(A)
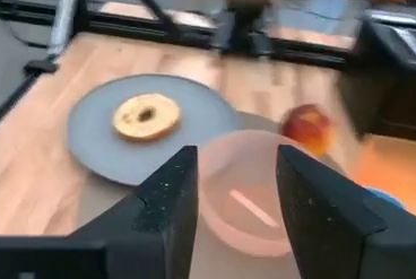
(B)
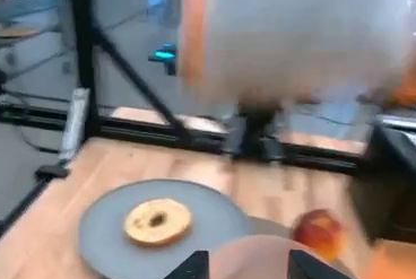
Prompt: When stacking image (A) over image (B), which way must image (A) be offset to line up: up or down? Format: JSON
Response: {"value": "down"}

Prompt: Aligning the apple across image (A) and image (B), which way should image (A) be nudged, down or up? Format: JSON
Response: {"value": "down"}

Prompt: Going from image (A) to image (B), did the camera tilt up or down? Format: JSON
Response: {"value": "up"}

